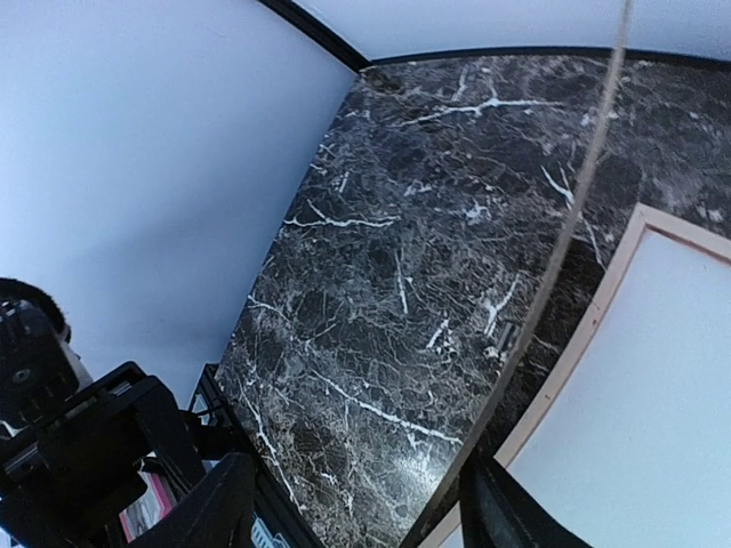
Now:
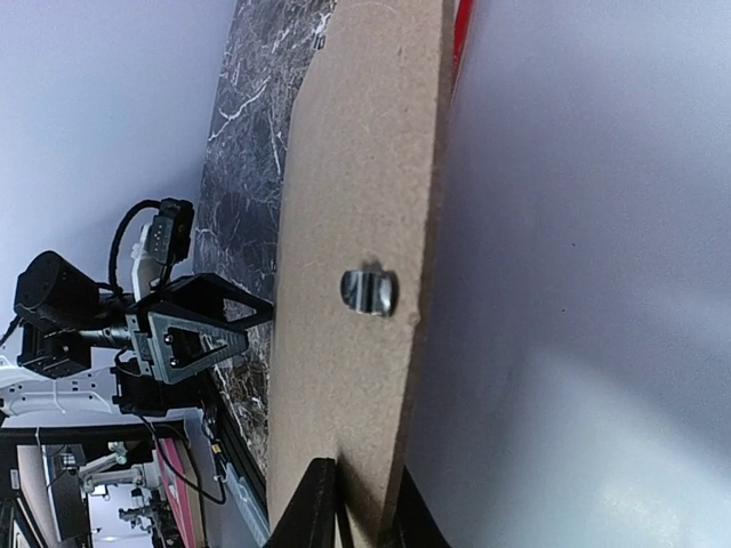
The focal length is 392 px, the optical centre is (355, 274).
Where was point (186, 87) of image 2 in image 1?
[274, 162]
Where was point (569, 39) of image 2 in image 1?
[655, 338]
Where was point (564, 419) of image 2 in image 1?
[606, 512]
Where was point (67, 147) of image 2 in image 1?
[148, 180]
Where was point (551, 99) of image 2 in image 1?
[636, 366]
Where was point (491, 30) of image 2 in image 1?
[617, 311]
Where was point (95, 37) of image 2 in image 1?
[207, 80]
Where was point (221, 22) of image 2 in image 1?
[319, 109]
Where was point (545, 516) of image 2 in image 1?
out of view
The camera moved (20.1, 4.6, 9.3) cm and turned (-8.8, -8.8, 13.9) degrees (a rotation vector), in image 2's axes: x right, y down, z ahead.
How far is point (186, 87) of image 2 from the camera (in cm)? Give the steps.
Match in image 1: (274, 162)
Lens distortion: too large to triangulate
Depth by eye ≈ 61.8 cm
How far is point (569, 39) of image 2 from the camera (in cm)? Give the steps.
Match in image 1: (655, 338)
Lens distortion: too large to triangulate
Depth by eye ≈ 12.3 cm
